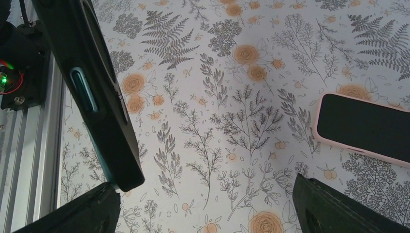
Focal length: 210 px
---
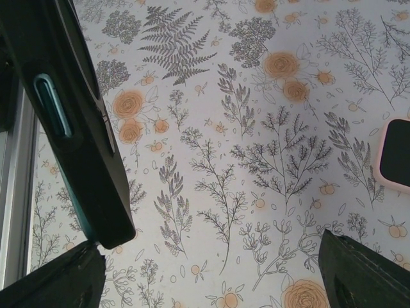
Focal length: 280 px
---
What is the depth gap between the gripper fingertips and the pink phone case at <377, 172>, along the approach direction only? 16.0 centimeters.
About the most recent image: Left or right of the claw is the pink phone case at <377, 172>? Right.
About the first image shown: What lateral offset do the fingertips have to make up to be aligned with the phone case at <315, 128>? Right: 13.9 centimeters.
